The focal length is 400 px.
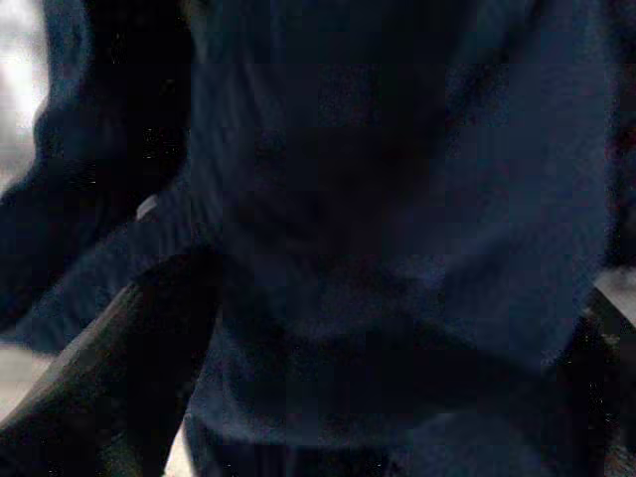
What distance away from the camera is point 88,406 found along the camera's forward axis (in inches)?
2.23

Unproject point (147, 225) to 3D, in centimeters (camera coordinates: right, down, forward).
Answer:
(-4.8, -0.3, 11.3)

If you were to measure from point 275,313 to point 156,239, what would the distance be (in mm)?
45

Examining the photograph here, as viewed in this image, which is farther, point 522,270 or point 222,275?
point 222,275

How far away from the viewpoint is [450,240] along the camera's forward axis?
0.069 metres

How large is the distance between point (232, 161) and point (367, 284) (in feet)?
0.128

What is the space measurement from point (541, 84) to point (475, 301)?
3.8 cm

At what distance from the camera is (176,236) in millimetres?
111

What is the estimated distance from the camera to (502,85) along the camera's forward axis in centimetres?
6.2

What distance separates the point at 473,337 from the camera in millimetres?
75

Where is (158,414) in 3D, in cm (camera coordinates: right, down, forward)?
(-2.8, 3.1, 6.9)

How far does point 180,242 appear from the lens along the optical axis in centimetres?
11.0

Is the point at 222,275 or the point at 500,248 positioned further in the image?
the point at 222,275

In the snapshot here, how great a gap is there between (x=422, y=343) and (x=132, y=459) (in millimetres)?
54

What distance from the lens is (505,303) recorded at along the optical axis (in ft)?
0.236

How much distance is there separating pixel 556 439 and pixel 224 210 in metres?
0.080

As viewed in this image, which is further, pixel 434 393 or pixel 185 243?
pixel 185 243

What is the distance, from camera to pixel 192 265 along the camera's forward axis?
0.296ft

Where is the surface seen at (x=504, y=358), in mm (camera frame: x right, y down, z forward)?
(35, 23, 74)

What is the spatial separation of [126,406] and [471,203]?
64 mm

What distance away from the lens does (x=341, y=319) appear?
84mm
